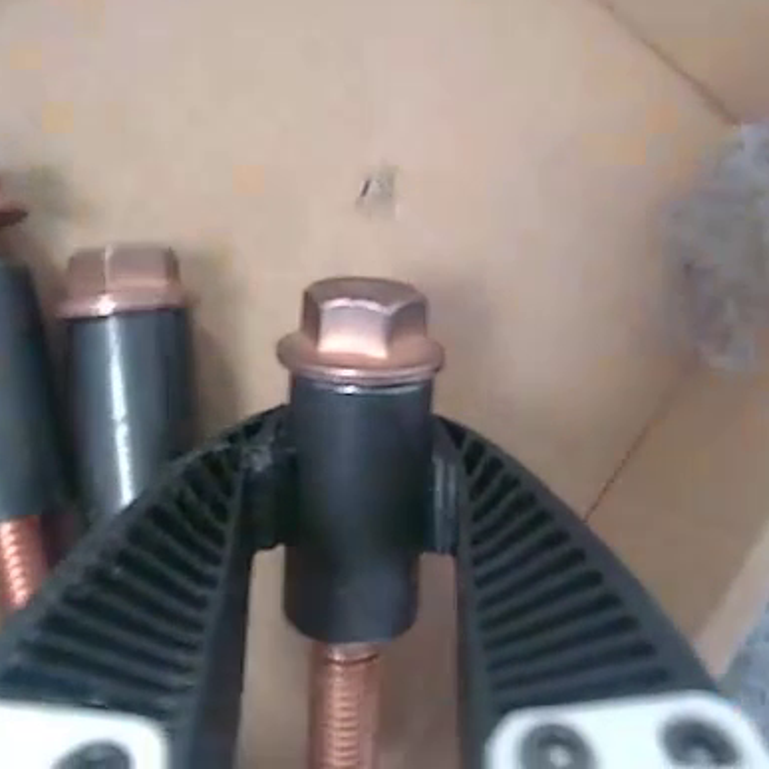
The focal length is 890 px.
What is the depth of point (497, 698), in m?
0.078
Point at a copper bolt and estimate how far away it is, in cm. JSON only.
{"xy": [124, 277], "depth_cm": 11.9}
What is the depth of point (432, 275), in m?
0.148
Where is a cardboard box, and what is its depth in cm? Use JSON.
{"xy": [203, 24], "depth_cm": 14.4}
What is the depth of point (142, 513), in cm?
9.7
